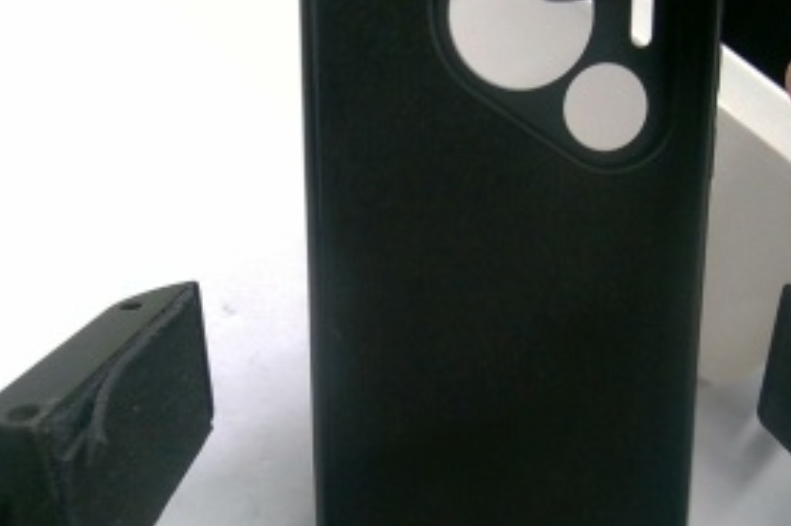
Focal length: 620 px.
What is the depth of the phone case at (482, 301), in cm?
12.1
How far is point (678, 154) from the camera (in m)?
0.117
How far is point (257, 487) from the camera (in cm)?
16.1
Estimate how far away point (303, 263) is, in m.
0.221
